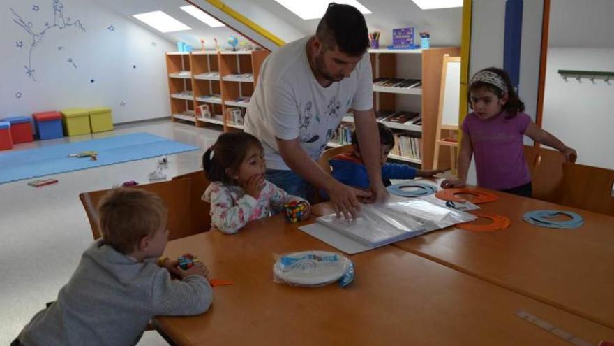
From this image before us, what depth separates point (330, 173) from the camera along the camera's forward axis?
97.9 inches

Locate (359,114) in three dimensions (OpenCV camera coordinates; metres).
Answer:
(0.21, -0.23, 2.10)

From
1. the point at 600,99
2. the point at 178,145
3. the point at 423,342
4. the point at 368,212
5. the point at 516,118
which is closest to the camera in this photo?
the point at 423,342

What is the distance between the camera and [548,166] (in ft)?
7.39

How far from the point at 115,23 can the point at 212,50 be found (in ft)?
5.45

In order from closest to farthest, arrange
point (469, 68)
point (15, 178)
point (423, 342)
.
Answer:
1. point (423, 342)
2. point (469, 68)
3. point (15, 178)

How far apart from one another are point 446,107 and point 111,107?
5.77 metres

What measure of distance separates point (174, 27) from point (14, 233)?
521 cm

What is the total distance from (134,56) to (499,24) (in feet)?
22.2

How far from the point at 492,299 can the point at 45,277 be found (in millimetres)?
2687

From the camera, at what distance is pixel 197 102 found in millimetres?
8281

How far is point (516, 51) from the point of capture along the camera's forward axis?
9.99 feet

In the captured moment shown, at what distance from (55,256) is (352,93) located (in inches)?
93.8

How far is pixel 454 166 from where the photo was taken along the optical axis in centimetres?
466

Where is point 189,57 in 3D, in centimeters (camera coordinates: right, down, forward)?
(-189, -185, 837)

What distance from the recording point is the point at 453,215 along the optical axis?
173 centimetres

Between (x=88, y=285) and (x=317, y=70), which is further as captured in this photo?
(x=317, y=70)

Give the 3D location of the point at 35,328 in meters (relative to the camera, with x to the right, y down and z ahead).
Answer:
(-0.65, 0.37, 1.24)

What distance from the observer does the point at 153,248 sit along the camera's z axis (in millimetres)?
1287

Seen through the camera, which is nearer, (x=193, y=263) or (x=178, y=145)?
(x=193, y=263)

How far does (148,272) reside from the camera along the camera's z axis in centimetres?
119

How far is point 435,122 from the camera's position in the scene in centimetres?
482

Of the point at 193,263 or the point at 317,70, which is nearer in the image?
the point at 193,263
